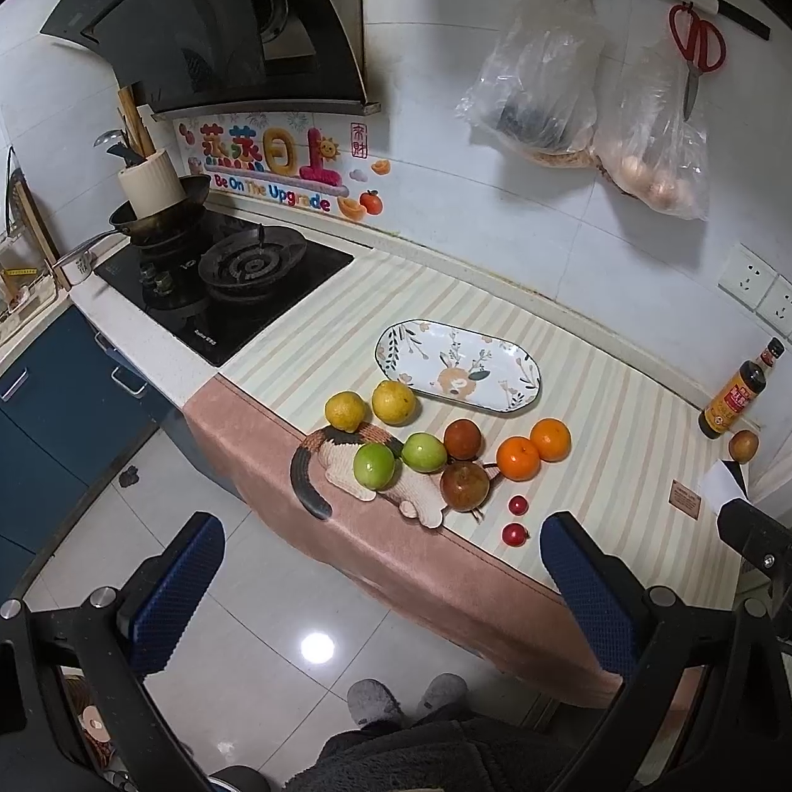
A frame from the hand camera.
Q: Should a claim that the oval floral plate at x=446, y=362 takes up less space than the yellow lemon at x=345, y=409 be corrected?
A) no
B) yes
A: B) yes
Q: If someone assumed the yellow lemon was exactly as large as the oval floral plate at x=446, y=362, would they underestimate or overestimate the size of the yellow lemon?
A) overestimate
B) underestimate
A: A) overestimate
